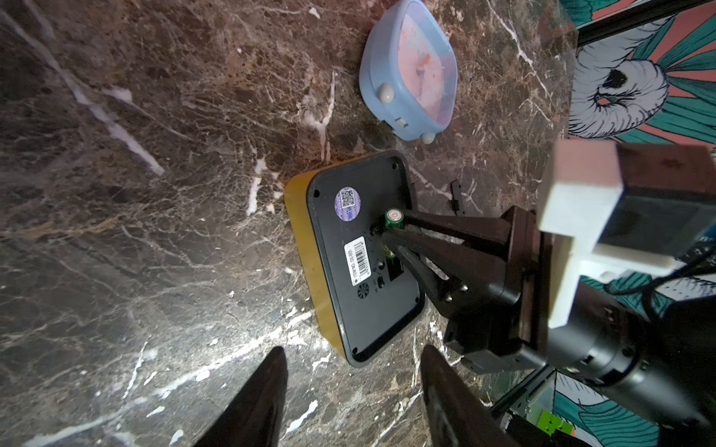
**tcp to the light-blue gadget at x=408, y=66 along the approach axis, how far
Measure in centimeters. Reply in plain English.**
The forward distance from the fingertips along the gripper's axis to the light-blue gadget at x=408, y=66 is 18 cm.

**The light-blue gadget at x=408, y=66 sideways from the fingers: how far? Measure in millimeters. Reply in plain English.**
The lateral shift required before the jaws line up with the light-blue gadget at x=408, y=66 is 48 mm right.

